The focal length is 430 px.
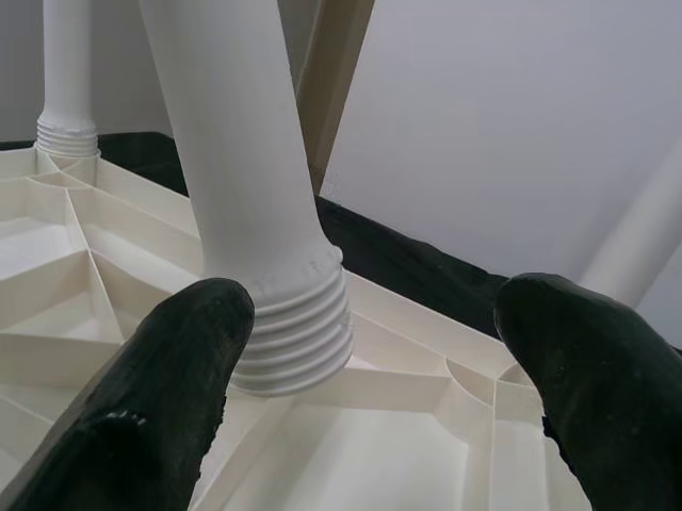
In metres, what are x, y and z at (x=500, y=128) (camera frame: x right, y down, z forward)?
(0.185, -0.142, 0.504)

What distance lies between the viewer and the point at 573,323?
76mm

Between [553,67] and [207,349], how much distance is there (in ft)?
1.702

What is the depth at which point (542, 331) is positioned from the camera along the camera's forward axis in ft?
0.276

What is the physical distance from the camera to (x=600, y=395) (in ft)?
0.220

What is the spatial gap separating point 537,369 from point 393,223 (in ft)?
1.624

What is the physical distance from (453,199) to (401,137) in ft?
0.341

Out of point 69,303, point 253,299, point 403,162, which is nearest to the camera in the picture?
point 253,299

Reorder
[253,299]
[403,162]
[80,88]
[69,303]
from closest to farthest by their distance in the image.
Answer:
[253,299] < [69,303] < [80,88] < [403,162]

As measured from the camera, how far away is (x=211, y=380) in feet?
0.246

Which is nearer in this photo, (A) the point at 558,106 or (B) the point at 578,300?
(B) the point at 578,300

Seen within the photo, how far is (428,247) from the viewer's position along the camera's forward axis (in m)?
0.550

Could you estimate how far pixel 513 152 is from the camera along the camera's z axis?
0.503m

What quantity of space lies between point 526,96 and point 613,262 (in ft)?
0.962

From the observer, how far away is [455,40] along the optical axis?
50.2 centimetres

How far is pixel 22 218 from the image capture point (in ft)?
1.180

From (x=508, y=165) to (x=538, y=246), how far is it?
0.336ft

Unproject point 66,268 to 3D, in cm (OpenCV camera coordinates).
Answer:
(-17.3, 1.2, 26.8)

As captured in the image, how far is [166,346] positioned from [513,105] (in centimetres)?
51.4

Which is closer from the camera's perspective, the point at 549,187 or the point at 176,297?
the point at 176,297

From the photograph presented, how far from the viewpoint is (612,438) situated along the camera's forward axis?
0.064 m

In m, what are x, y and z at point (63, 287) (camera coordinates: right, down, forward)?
(-0.178, 0.025, 0.272)
